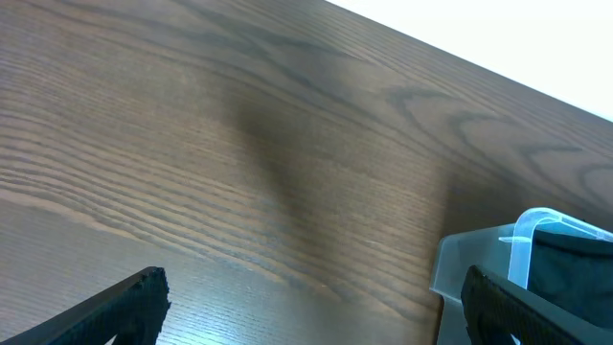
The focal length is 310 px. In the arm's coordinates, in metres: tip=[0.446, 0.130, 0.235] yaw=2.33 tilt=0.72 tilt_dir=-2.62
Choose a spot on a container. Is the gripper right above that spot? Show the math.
Container: at (494, 248)
Spot straight below the gripper: (258, 259)
Gap right in the picture ≈ 0.195 m
Gap up in the picture ≈ 0.014 m
Picture right, in the arm's axes = (cos(yaw), sin(yaw)) = (cos(2.33), sin(2.33)) = (-0.688, 0.725)
Picture up, in the arm's axes = (-sin(yaw), cos(yaw)) = (-0.725, -0.688)
Move = gap right × picture right + gap up × picture up = 0.195 × (-0.688, 0.725) + 0.014 × (-0.725, -0.688) = (-0.144, 0.132) m
New position = tip + move = (0.446, 0.130) + (-0.144, 0.132) = (0.302, 0.262) m
Distance to move = √((-0.144)² + 0.132²) = 0.195 m
Lined up (within 0.02 m)? 0.195 ≥ 0.02, so no
